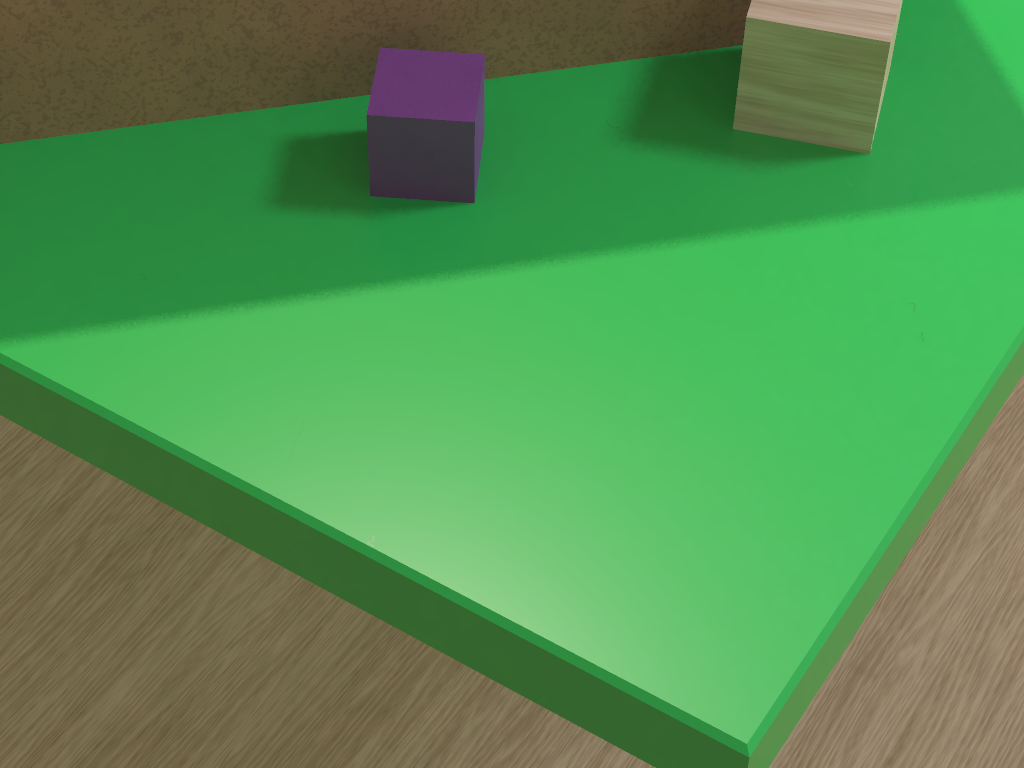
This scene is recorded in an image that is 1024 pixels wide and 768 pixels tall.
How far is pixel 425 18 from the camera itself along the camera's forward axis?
0.677 m

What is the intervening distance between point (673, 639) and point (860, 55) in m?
0.211

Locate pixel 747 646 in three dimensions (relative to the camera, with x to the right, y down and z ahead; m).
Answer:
(0.061, 0.068, 0.543)

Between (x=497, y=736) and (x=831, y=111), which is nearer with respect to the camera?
(x=831, y=111)

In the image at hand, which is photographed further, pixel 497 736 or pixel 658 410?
pixel 497 736

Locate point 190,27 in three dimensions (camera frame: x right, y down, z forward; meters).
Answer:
(-0.102, -0.113, 0.658)

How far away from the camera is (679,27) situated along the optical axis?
704mm

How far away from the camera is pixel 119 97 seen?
0.672 m

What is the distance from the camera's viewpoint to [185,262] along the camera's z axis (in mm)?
638

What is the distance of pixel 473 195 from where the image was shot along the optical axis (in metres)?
0.656

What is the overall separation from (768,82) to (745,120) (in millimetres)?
18

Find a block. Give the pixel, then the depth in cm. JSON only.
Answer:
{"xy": [816, 70], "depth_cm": 66.0}

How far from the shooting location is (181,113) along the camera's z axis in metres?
0.682

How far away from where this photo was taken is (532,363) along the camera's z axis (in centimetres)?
61.1

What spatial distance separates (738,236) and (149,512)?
0.867m

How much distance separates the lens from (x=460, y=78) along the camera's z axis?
0.648 m

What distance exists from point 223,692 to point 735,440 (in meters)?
0.812

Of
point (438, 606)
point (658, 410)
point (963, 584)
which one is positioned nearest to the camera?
point (438, 606)
